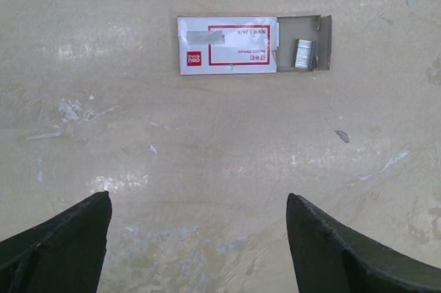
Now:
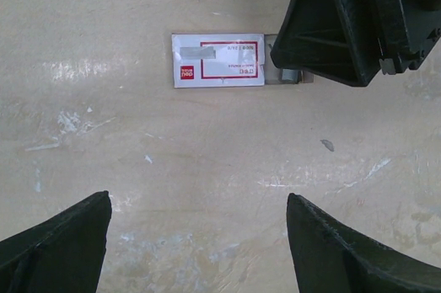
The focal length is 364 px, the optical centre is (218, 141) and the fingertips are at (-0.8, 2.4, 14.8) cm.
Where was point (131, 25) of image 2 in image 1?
[135, 7]
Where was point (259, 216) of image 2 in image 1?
[268, 209]
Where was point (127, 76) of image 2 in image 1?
[131, 62]
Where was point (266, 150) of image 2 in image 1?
[276, 140]
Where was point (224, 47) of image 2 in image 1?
[234, 31]
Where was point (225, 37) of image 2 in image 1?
[235, 20]
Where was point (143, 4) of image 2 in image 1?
out of view
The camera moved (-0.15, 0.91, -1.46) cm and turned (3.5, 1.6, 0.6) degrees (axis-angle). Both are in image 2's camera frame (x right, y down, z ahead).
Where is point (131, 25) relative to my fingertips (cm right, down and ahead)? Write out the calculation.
Same point in image 1: (135, 7)
Lens distortion: small
Without the rotation = (135, 7) rotated by (-3.5, -1.6, -0.6) degrees = (125, 32)
Disparity in y = 32 − 25 = 7 px, too small to triangulate
Estimated depth ≈ 26.9 cm
Right of the camera = (x − centre x) × depth / focal length = (131 − 218) × 26.9 / 364 = -6.4 cm
Down from the camera = (y − centre y) × depth / focal length = (25 − 141) × 26.9 / 364 = -8.6 cm
Offset = (right, down, depth) − fingertips = (-6.4, -8.6, 26.9) − (-0.8, 2.4, 14.8) = (-5.6, -11.0, 12.1) cm
Between the fingers? no
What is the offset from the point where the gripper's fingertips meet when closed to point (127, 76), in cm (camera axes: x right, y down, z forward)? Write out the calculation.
Same point in image 1: (131, 62)
Lens distortion: small
Without the rotation = (131, 62) rotated by (-3.5, -1.6, -0.6) degrees = (121, 85)
Disparity in y = 85 − 76 = 9 px, too small to triangulate
Estimated depth ≈ 27.6 cm
Right of the camera = (x − centre x) × depth / focal length = (127 − 218) × 27.6 / 364 = -6.9 cm
Down from the camera = (y − centre y) × depth / focal length = (76 − 141) × 27.6 / 364 = -4.9 cm
Offset = (right, down, depth) − fingertips = (-6.9, -4.9, 27.6) − (-0.8, 2.4, 14.8) = (-6.1, -7.3, 12.8) cm
Between the fingers? no
